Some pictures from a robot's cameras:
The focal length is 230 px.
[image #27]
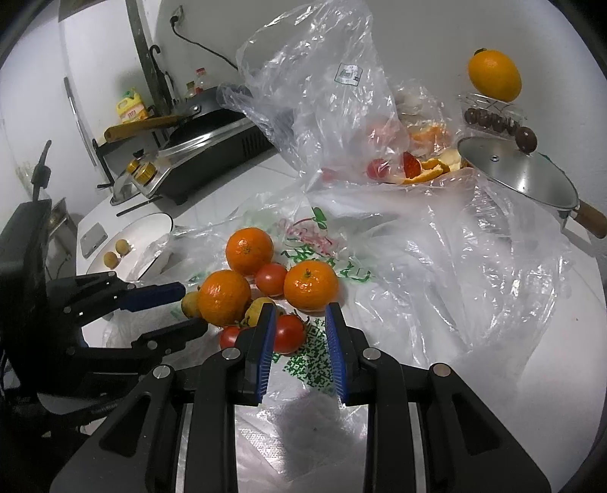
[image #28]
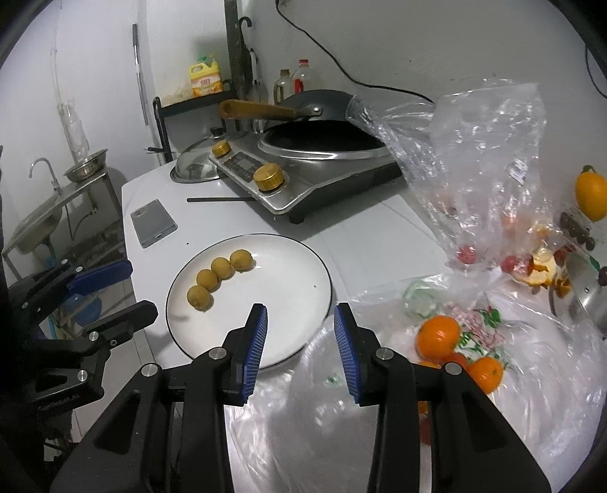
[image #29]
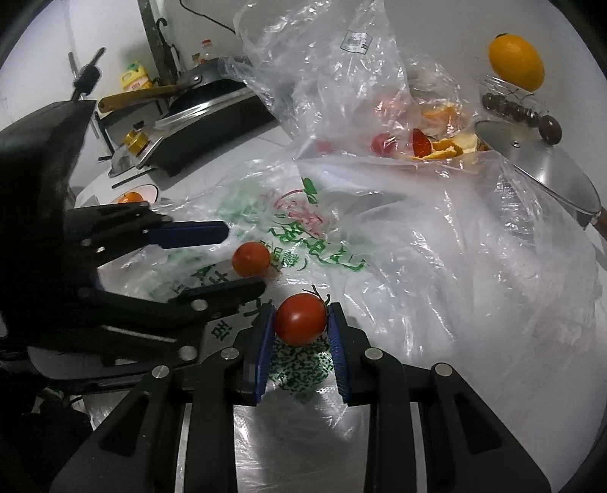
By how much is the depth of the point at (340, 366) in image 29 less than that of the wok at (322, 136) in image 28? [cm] 31.5 cm
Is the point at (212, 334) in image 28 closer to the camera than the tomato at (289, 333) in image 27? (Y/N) N
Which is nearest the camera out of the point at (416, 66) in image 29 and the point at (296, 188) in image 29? the point at (296, 188) in image 29
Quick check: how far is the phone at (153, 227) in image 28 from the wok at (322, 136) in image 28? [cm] 35.7 cm
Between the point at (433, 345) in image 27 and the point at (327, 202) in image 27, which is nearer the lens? the point at (433, 345) in image 27
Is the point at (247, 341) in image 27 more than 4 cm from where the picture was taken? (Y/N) Y
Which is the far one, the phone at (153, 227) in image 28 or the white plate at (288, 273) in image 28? the phone
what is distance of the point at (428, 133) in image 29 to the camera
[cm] 22.9 cm
